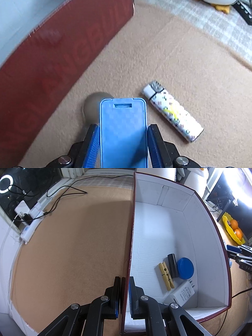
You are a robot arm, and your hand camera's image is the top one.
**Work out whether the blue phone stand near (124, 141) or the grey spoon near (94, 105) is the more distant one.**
the grey spoon

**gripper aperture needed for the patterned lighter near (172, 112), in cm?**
2.3 centimetres

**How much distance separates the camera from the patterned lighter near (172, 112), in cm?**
17.4 centimetres

